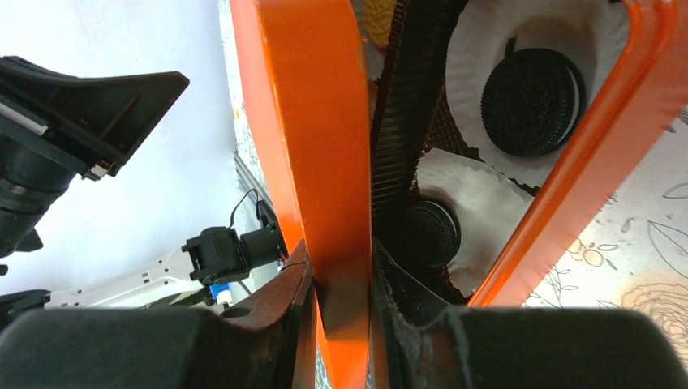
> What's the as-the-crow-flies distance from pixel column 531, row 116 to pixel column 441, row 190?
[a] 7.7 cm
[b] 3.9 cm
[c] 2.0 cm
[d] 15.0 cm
a
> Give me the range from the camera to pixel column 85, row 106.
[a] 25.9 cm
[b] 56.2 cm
a
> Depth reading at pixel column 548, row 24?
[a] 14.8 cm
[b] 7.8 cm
a
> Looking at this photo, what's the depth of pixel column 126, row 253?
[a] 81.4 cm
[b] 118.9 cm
a
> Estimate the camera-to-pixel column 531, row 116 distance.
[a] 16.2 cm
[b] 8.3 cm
a
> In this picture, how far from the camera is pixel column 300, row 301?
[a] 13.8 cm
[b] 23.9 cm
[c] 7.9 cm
c
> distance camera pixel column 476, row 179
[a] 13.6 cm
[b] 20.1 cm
b
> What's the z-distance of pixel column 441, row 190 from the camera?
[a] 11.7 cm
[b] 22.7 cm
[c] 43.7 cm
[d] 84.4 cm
b
